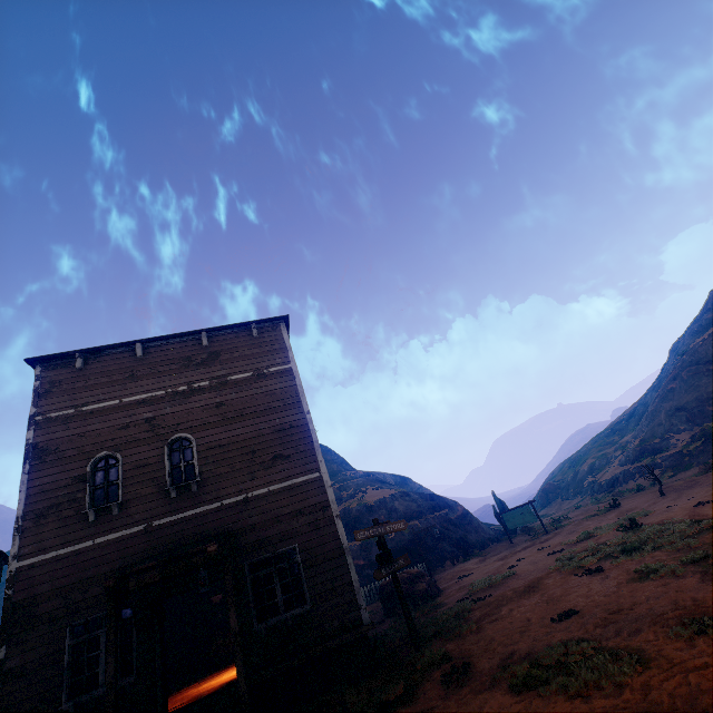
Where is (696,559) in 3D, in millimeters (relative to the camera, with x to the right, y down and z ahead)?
(7720, 4612, 8086)

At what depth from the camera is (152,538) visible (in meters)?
9.45

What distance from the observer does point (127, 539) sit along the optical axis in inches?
369

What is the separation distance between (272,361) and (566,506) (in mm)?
46397

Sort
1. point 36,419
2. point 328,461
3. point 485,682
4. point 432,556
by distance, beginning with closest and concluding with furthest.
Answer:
point 485,682 < point 36,419 < point 432,556 < point 328,461

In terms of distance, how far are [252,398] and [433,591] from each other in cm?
1250

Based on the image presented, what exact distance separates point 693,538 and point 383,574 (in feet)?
28.9

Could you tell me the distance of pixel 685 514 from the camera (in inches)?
529

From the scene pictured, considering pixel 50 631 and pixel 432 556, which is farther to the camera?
pixel 432 556

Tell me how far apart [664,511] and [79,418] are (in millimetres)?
22755

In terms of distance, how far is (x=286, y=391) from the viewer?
1233 cm

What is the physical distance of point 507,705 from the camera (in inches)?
205

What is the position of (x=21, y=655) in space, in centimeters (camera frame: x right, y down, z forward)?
(-745, 666, 793)

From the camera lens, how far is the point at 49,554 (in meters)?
8.97

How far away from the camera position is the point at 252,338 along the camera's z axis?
1330 centimetres

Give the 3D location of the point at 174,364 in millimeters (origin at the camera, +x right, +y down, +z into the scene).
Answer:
(-6283, 288, 12297)

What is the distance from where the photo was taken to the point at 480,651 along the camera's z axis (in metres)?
7.61

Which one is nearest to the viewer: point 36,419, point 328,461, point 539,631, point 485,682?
point 485,682

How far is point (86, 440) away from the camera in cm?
1055

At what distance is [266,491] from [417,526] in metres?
21.8

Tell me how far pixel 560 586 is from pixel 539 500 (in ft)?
181

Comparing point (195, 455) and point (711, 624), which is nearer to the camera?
point (711, 624)
